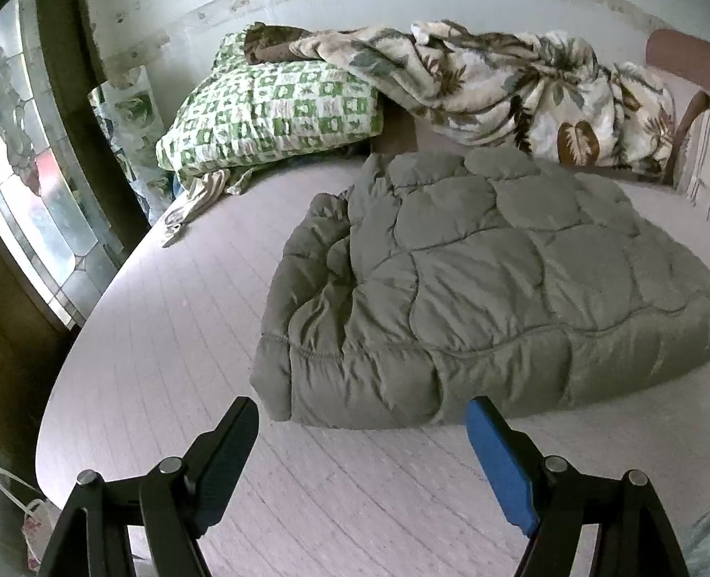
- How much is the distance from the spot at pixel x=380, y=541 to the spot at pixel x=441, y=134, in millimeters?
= 670
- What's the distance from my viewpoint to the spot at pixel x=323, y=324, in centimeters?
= 21.8
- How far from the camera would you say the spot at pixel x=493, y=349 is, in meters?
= 0.179
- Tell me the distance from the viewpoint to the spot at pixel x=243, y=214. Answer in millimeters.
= 561
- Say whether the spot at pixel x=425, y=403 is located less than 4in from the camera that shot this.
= No.
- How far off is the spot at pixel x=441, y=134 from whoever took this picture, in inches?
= 23.2
